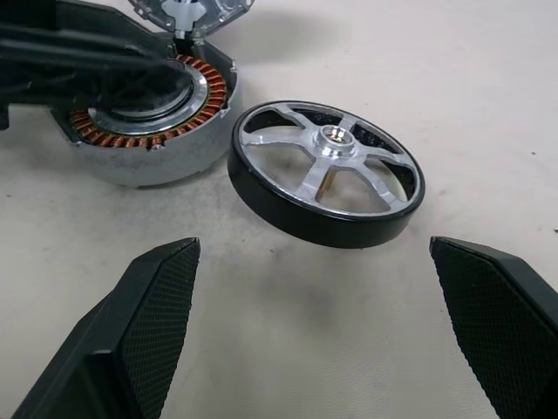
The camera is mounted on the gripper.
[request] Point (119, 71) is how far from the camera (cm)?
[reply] 14.0
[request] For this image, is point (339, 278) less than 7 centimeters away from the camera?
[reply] no
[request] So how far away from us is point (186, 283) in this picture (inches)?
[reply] 3.5
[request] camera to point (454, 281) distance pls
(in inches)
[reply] 3.5
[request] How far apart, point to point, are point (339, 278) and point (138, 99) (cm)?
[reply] 11.8
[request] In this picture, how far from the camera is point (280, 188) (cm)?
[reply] 11.7
